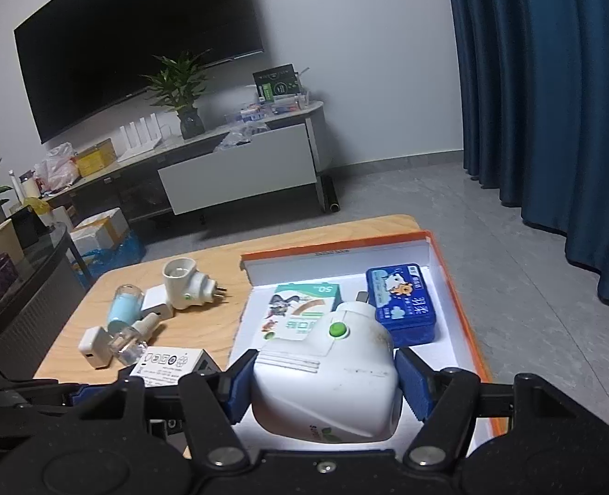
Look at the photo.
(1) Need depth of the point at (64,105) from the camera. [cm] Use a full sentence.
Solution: In this image, the depth of the point at (64,105) is roughly 143.1 cm.
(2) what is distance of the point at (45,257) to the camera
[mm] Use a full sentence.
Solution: The point at (45,257) has a depth from the camera of 627 mm.
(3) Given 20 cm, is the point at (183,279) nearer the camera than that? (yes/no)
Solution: No
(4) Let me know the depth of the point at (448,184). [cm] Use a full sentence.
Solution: In camera coordinates, the point at (448,184) has a depth of 148.0 cm.
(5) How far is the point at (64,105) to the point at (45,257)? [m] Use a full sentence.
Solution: The point at (64,105) and the point at (45,257) are 1.350 m apart.
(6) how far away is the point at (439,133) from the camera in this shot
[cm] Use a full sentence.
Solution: From where the picture was taken, the point at (439,133) is about 160.7 cm away.
